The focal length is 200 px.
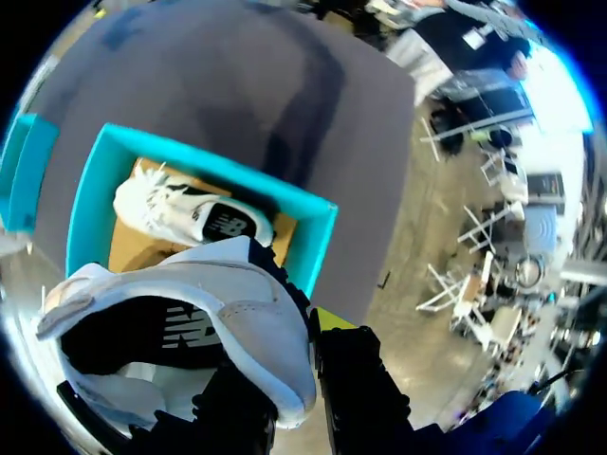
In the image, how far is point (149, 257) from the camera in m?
0.29

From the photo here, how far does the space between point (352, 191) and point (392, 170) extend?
141 millimetres

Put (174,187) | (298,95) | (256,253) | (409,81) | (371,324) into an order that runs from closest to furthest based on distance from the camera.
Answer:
(256,253) < (174,187) < (298,95) < (409,81) < (371,324)

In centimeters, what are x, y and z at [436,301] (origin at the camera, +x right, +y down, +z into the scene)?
(139.8, 72.7, 165.1)

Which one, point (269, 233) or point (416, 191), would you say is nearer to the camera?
point (269, 233)

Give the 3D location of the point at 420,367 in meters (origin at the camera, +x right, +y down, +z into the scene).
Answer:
(1.455, 1.664, 1.722)

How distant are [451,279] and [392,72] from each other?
2.02 meters

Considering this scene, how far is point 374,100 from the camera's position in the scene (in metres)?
0.43

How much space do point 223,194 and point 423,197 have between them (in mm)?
1732

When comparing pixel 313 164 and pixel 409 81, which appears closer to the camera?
pixel 313 164

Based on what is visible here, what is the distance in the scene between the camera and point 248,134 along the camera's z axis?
0.35 meters

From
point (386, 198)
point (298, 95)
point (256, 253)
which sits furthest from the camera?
point (386, 198)

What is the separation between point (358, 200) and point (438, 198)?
1.72m

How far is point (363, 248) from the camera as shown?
43.2 centimetres

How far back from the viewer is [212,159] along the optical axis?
0.21 metres

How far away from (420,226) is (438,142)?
3.328ft

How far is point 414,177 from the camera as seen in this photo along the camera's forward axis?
150.1 cm

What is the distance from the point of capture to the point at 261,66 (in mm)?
343

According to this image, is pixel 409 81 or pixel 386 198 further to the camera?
pixel 409 81

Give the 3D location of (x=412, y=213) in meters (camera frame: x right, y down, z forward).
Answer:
(0.917, -0.152, 1.492)

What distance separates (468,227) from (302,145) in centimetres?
249.4

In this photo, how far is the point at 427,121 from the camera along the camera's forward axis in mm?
1584

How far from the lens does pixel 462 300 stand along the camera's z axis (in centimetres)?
115.7
